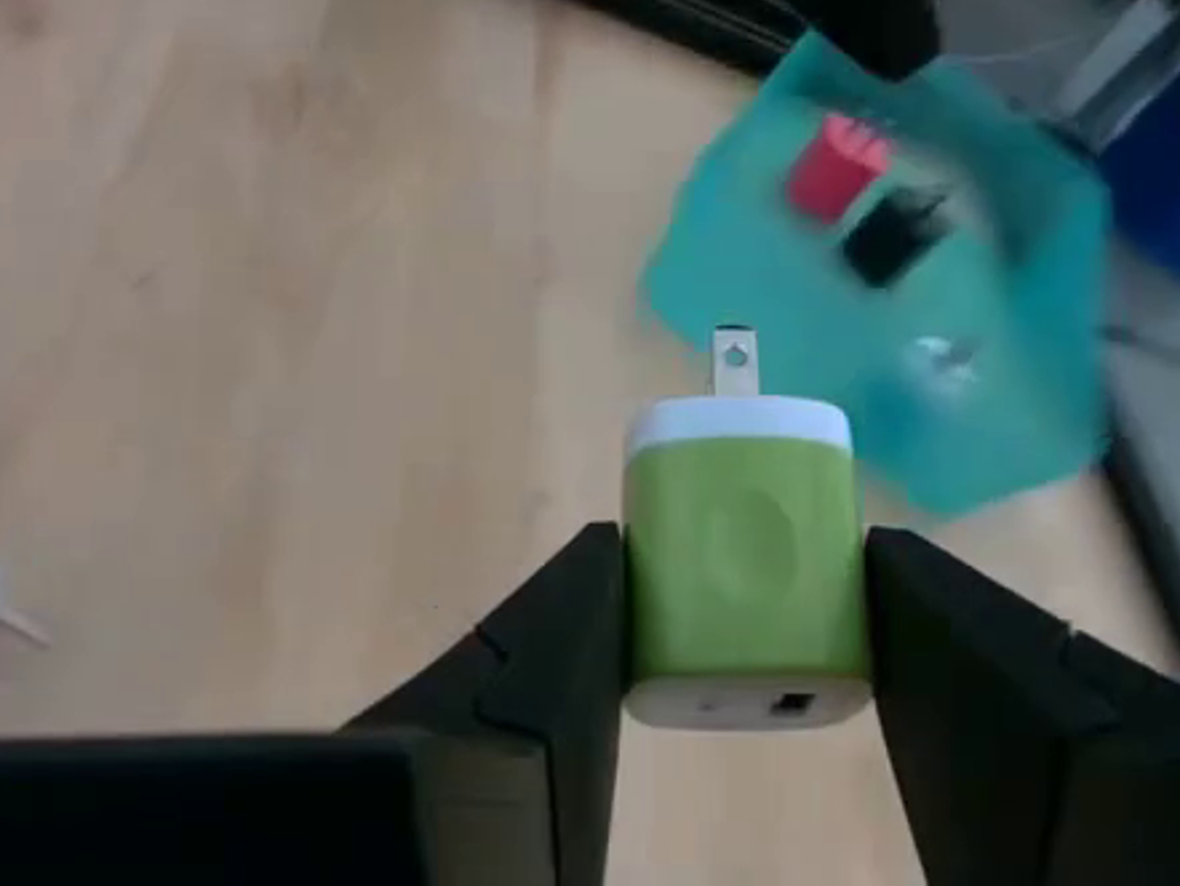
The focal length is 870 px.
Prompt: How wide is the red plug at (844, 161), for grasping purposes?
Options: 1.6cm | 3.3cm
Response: 3.3cm

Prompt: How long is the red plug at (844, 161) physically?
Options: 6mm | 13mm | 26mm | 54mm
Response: 54mm

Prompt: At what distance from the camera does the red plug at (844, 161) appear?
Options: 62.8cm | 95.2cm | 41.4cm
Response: 41.4cm

